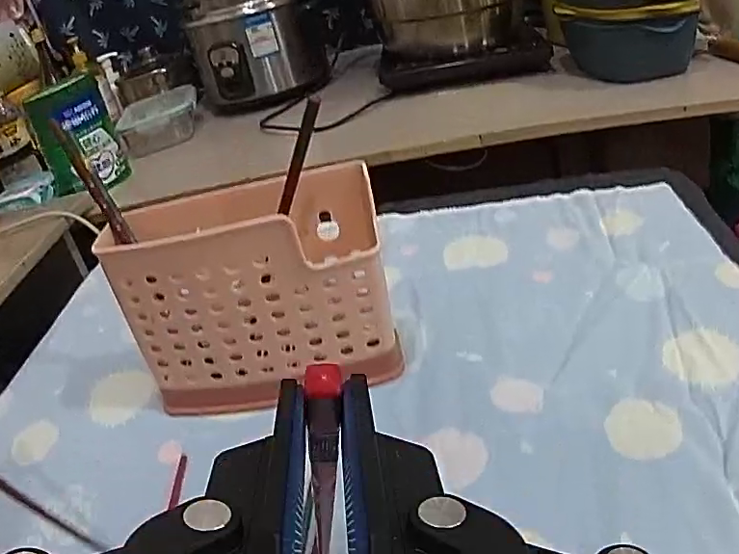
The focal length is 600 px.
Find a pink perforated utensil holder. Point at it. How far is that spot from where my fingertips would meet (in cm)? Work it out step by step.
Where the fingertips would meet: pixel (330, 415), depth ≈ 12.9 cm
Pink perforated utensil holder: pixel (233, 296), depth ≈ 38.3 cm
Ahead = object depth - fingertip depth = 38.3 - 12.9 = 25.4 cm
Right of the fingertips ≈ -6.1 cm
Down from the fingertips ≈ -0.7 cm
Total distance = sqrt(ahead^2 + right^2 + down^2) = sqrt(25.4^2 + (-6.1)^2 + (-0.7)^2) = 26.1 cm
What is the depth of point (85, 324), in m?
0.58
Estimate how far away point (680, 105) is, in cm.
66.2
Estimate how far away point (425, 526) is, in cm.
6.8
